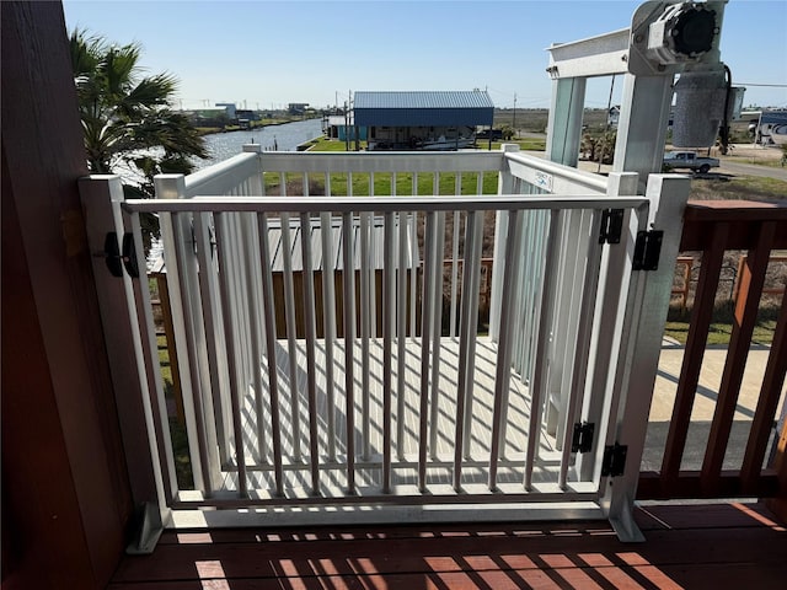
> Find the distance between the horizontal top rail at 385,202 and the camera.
approx. 1.40 m
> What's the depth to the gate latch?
approx. 1.42 m
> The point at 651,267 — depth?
approx. 1.47 m
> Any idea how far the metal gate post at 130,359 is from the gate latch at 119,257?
approx. 0.28 m
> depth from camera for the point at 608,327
approx. 1.57 m
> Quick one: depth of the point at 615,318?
approx. 1.56 m
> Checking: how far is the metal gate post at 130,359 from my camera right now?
approx. 1.51 m
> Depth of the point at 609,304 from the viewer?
approx. 1.55 m
